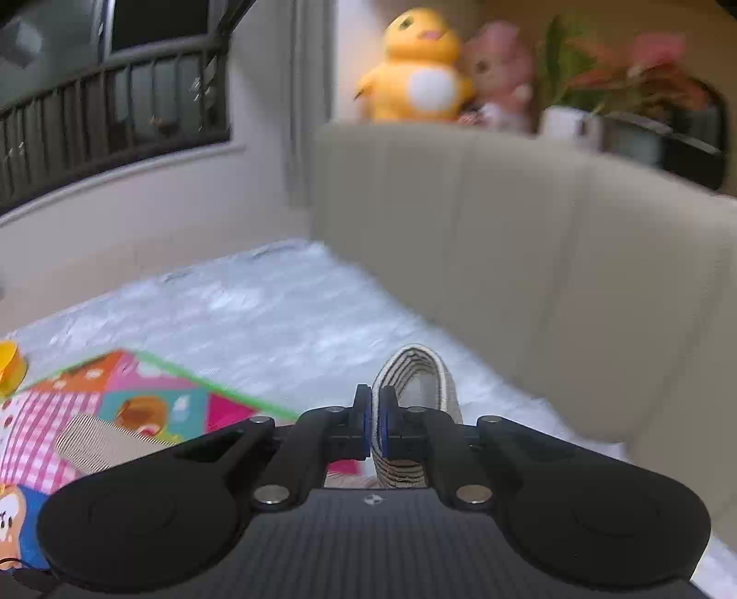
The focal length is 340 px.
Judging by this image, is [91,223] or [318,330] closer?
[318,330]

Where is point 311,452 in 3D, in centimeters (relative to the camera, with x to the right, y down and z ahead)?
(-1.3, 3.1, 6.8)

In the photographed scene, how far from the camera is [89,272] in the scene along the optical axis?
1234 mm

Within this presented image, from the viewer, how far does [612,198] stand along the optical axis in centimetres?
29.1

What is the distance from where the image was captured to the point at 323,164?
821 mm

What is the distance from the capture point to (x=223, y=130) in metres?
1.379

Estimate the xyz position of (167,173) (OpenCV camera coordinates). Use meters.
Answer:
(-0.961, -0.648, 1.296)

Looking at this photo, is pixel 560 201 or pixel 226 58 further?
pixel 226 58

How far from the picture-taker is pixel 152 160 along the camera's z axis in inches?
48.69

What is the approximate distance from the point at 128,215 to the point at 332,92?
1.145 metres

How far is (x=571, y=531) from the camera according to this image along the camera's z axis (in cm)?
3.9

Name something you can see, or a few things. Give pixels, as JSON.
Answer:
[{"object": "striped sleeve cuff", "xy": [415, 383]}]

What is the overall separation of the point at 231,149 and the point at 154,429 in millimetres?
1469

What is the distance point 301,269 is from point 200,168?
106.5 centimetres

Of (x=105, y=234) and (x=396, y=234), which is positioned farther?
(x=105, y=234)

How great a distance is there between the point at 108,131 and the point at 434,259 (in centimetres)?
163.1

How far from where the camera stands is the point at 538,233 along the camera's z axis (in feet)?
1.266

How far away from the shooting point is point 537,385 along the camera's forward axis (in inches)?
16.91
